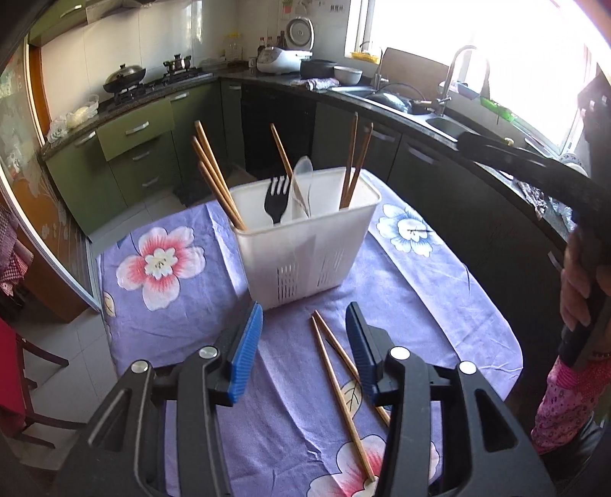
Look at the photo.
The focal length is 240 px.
(1) Range to point [224, 307], in cm? Roughly is fine.
Solution: Point [224, 307] appears at a camera distance of 30 centimeters.
(2) How far off is point [193, 341] from point [162, 183], in cm? Roughly is fine.
Solution: Point [162, 183] and point [193, 341] sit about 159 centimeters from each other.
(3) the depth at point [193, 341], in cm? Roughly is fine.
Solution: Measured from the camera, point [193, 341] is 27 centimeters away.
(4) Which one is closer to the lens, point [379, 447] or point [162, 183], in this image?
Solution: For point [379, 447] versus point [162, 183], closer to the camera is point [379, 447].
(5) Camera distance of point [292, 340], in cm? Roughly is fine.
Solution: Point [292, 340] is at a depth of 28 centimeters.
(6) How far do you reckon point [359, 446] is from point [292, 340], in cm? Roughly is fine.
Solution: As the crow flies, point [359, 446] to point [292, 340] is 16 centimeters.
